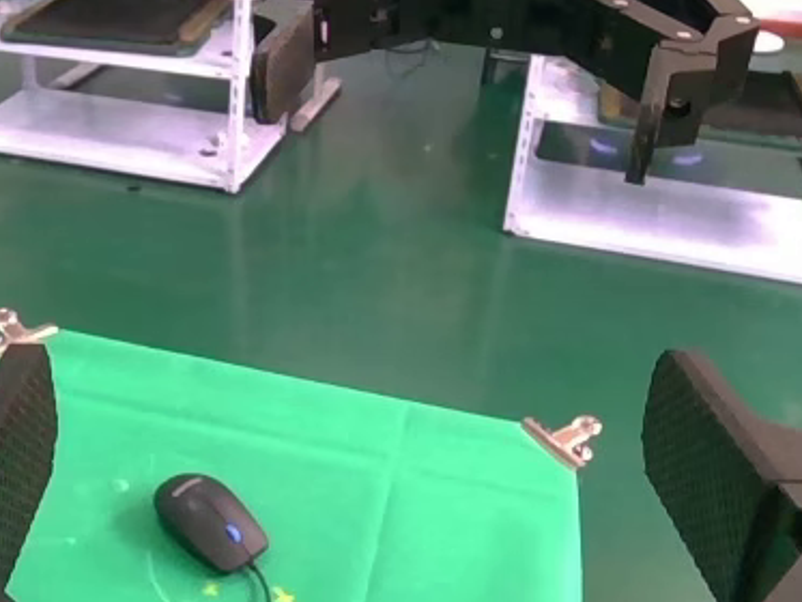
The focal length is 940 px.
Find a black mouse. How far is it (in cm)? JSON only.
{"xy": [205, 517], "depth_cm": 74.6}
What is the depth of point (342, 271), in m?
2.626
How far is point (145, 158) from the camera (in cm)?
312.9
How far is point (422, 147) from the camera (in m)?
3.399
